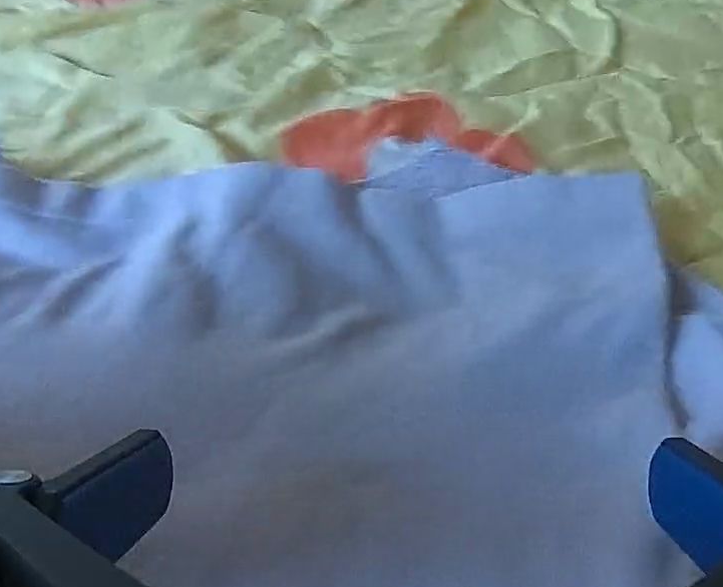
So how far away from us is the spot at column 141, row 460 in this picture? A rough figure will do. Spell it out. -> one hundred nineteen millimetres
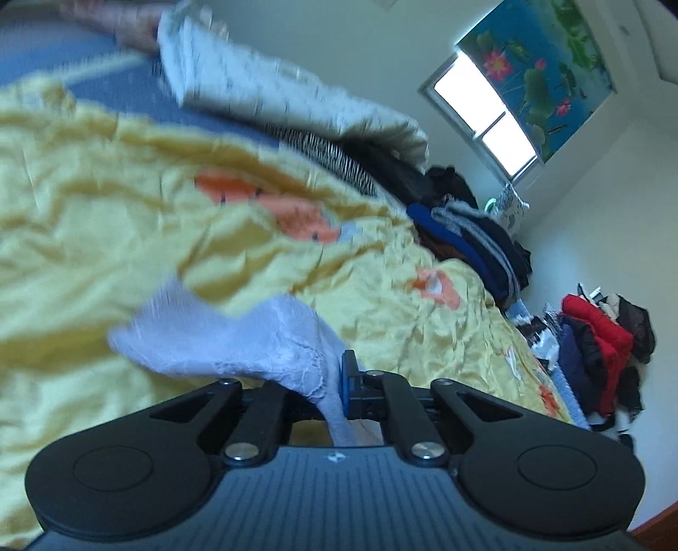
So how far away from us is the spot at column 200, row 281 in this picture? A rough figure will do. Spell it out. -> one hundred ninety millimetres
